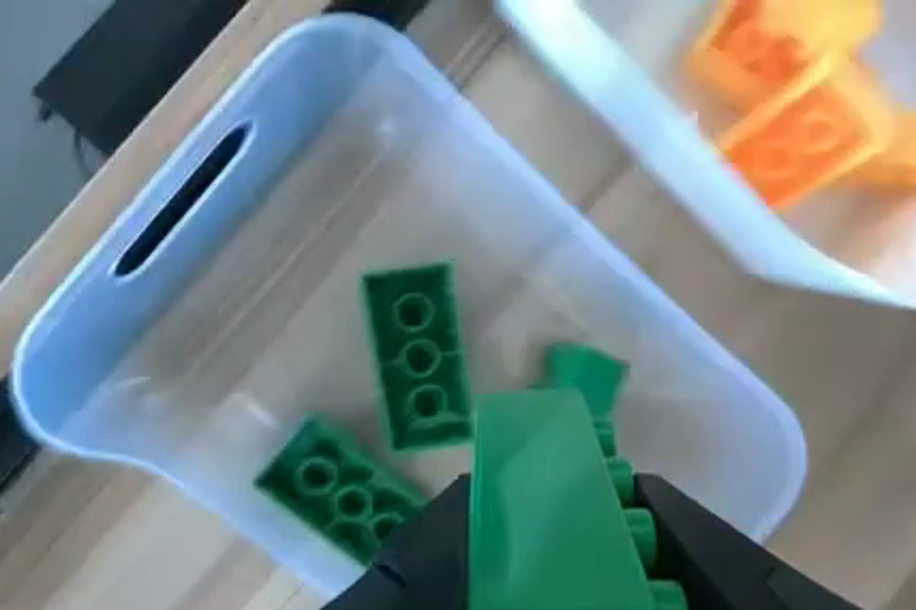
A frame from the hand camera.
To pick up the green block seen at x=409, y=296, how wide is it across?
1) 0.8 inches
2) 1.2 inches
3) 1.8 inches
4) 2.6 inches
2)
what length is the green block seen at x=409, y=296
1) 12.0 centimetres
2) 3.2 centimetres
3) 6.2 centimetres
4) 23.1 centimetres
3)
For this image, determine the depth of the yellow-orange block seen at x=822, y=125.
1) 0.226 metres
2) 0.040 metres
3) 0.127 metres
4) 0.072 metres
1)
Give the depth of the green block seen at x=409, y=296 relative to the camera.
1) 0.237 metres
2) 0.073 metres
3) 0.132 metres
1)
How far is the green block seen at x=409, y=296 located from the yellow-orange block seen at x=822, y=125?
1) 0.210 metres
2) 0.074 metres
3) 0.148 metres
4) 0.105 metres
3)
